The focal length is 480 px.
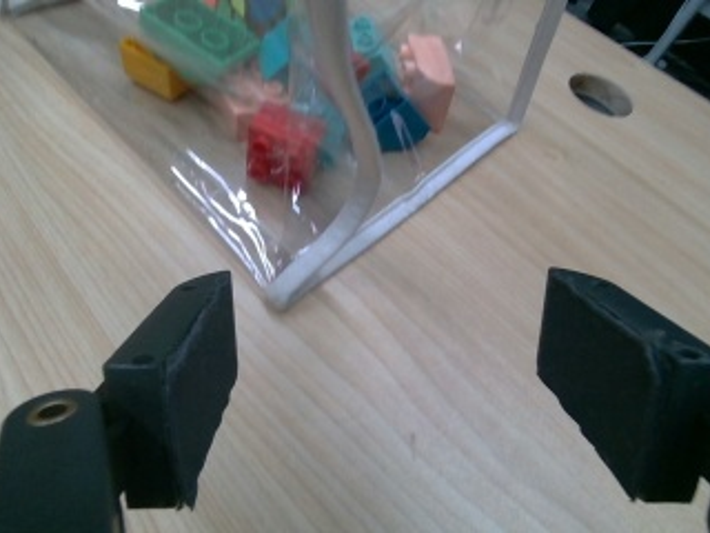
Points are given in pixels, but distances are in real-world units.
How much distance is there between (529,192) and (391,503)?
0.609 ft

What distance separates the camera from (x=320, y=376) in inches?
7.50

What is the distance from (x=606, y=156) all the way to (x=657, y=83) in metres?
0.129

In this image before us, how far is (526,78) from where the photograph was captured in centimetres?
27.7

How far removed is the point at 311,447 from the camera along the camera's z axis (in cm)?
17.5

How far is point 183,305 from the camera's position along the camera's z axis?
83 mm

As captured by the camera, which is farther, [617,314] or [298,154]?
[298,154]

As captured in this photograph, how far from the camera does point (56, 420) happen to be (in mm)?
61

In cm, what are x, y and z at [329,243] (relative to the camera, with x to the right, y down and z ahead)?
(-1.0, -0.9, 19.4)

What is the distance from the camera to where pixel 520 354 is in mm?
215

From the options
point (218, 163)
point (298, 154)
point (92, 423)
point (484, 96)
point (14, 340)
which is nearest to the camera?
point (92, 423)

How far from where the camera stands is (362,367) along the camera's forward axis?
7.72 inches

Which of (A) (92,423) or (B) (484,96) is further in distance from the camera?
(B) (484,96)

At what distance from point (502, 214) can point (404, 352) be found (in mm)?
104

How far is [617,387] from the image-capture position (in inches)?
3.00

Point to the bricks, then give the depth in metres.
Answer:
(282, 138), 0.216 metres

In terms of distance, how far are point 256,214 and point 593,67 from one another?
30.4 cm

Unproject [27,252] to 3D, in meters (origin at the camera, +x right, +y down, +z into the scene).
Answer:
(-0.133, -0.006, 0.193)
